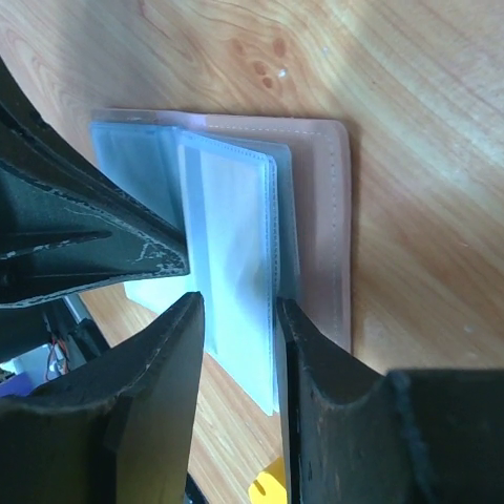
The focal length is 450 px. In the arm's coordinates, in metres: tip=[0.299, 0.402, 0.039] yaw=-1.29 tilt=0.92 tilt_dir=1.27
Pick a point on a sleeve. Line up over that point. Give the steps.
Sleeve: pixel (235, 225)
Going straight down, the gripper lands at: (252, 297)
Error right in the image ≈ -0.009 m
Error up in the image ≈ 0.023 m
Image right, in the arm's axes = (cos(yaw), sin(yaw)) = (cos(-1.29), sin(-1.29)) = (0.277, -0.961)
Image up, in the arm's axes = (-sin(yaw), cos(yaw)) = (0.961, 0.277)
Move = error right × image right + error up × image up = -0.009 × (0.277, -0.961) + 0.023 × (0.961, 0.277) = (0.020, 0.015) m
Target = tip + move = (0.299, 0.402) + (0.020, 0.015) = (0.319, 0.417) m
Distance to move = √(0.020² + 0.015²) = 0.025 m
Lined up before moving (within 0.02 m)? 0.025 ≥ 0.02, so no
